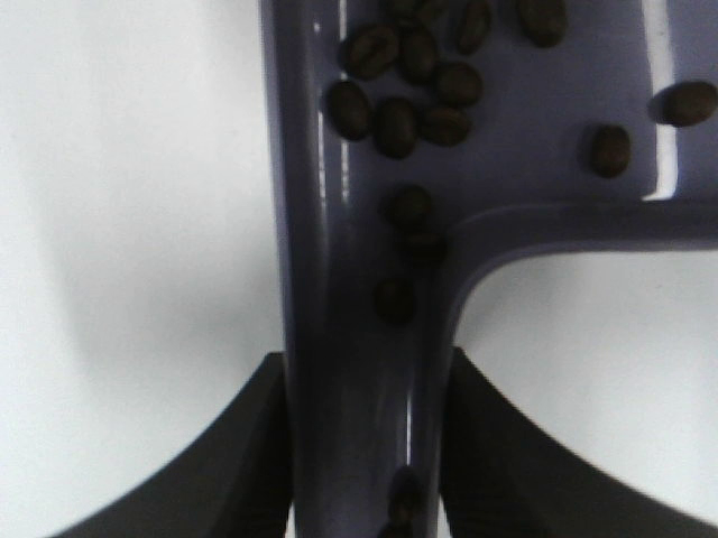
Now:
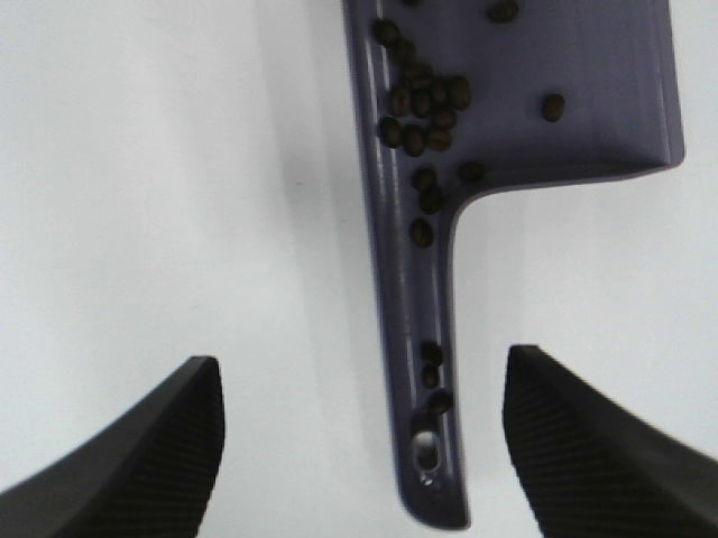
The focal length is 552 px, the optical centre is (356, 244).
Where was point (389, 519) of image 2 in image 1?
out of view
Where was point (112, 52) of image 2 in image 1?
out of view
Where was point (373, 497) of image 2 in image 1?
out of view
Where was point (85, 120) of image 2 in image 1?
out of view
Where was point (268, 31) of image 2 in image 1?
out of view
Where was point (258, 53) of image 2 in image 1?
out of view
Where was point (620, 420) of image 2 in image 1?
on the gripper
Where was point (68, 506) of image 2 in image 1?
on the gripper
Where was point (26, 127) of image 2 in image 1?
out of view
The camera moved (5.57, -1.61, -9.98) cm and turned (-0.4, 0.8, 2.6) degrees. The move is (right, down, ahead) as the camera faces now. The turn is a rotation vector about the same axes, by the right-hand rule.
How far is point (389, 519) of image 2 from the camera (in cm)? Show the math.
In image 1: out of view, so can't triangulate
Estimated depth ≈ 27.6 cm
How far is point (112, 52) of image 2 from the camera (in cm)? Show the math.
In image 1: out of view, so can't triangulate
Estimated depth ≈ 20.0 cm
